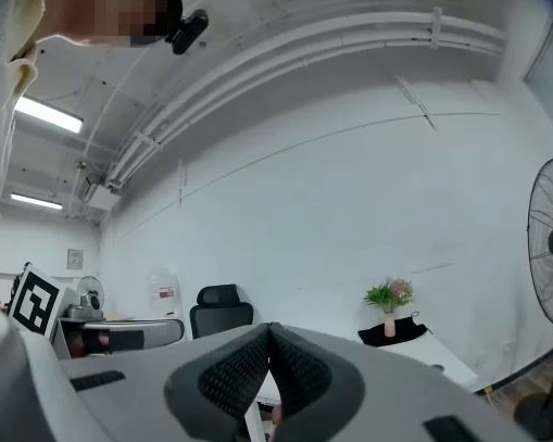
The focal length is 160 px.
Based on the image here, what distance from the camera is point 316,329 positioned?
0.875m

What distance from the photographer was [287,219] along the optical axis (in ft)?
3.754

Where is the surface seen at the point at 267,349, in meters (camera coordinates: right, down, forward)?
(-0.005, 0.086, 0.090)

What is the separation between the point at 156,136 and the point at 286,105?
4.584 feet

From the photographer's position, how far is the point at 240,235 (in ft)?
4.144

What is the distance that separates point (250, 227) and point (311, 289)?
0.634 m

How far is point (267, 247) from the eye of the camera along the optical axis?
115.0 cm

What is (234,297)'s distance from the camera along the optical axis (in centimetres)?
107.0

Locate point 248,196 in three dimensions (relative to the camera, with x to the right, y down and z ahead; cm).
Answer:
(-22.9, -20.6, 133.1)

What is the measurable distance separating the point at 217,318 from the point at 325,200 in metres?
1.132

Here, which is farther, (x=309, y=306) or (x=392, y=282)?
(x=309, y=306)

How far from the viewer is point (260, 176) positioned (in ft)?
4.378

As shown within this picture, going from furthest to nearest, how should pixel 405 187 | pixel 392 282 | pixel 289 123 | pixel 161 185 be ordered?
1. pixel 161 185
2. pixel 289 123
3. pixel 405 187
4. pixel 392 282

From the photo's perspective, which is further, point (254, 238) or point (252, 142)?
point (252, 142)

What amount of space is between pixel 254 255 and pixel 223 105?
1.974m

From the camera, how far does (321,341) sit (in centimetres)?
7.7

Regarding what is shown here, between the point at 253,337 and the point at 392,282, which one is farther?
the point at 392,282

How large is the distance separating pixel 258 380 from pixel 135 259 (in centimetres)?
279.9

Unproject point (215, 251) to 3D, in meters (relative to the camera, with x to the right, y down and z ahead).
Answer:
(-0.519, 0.253, 1.325)

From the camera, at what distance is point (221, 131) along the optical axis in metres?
1.729

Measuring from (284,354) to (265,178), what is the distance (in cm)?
130.2

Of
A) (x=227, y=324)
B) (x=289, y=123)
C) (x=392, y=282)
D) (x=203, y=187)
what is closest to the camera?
(x=392, y=282)

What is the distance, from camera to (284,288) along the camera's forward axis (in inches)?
40.41
